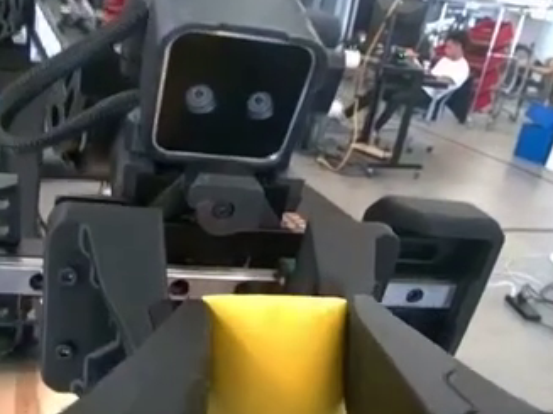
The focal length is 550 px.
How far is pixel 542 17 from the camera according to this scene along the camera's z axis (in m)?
5.311

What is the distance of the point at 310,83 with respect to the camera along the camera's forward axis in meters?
0.168

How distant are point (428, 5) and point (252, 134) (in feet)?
18.274

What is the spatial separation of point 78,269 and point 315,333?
8.0 centimetres

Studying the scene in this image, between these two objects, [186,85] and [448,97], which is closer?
[186,85]

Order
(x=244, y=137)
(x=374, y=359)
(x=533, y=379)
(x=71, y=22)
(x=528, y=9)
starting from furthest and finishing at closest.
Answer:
(x=528, y=9)
(x=533, y=379)
(x=71, y=22)
(x=244, y=137)
(x=374, y=359)

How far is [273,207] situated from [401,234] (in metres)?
0.043

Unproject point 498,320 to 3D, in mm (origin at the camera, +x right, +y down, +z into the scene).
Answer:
(1208, 631, 3163)

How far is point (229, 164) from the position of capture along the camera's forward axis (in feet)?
0.582

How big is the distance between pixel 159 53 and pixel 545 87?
599.8cm

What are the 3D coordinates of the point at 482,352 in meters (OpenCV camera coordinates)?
(0.998, 0.716, 2.787)

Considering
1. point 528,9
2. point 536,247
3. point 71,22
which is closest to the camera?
point 71,22

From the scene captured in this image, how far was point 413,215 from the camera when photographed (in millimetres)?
187

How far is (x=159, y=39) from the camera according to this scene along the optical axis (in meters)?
0.151

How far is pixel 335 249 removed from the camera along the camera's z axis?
0.539 ft

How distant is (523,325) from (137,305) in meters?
3.367

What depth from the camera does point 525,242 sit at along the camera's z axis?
435.9 centimetres

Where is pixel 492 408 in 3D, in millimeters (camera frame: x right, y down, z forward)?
(25, 24, 66)

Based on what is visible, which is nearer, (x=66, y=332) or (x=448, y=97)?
(x=66, y=332)

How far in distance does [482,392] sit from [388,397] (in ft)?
0.037

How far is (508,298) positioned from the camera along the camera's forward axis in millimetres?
3418

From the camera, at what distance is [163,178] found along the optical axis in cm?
17.8

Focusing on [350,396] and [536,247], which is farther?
[536,247]
